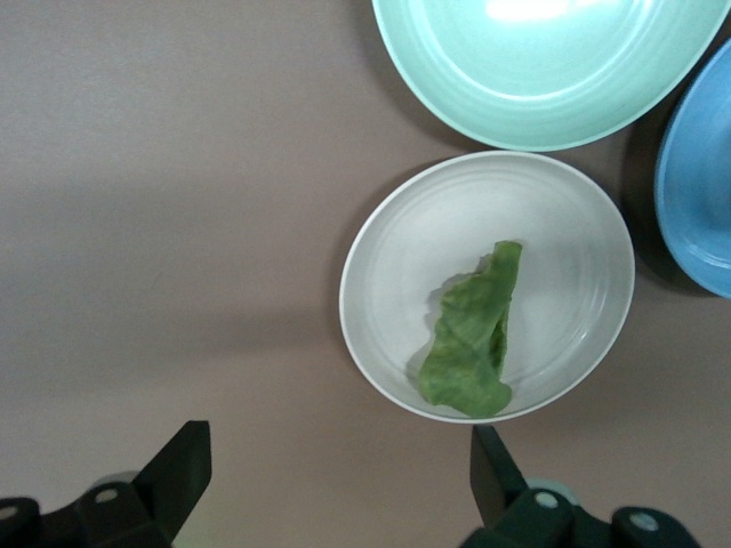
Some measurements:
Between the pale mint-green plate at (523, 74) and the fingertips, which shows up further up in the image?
the pale mint-green plate at (523, 74)

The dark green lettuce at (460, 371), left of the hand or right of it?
right

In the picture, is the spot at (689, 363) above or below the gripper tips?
above

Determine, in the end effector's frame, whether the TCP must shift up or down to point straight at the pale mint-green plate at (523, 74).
up

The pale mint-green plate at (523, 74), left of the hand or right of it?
right

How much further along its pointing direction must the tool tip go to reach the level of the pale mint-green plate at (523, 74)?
around 11.3 centimetres

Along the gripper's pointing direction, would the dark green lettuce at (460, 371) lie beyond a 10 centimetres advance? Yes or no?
yes

